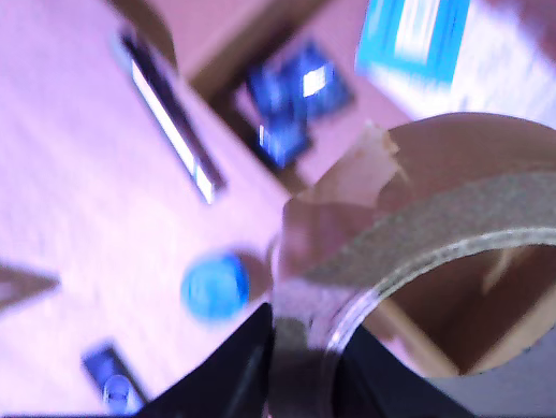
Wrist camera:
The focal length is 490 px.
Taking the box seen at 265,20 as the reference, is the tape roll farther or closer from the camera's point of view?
closer
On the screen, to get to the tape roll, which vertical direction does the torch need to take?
down
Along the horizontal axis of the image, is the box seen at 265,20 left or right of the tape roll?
left
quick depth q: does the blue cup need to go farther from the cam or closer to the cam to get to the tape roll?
closer
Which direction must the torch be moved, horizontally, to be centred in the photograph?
right
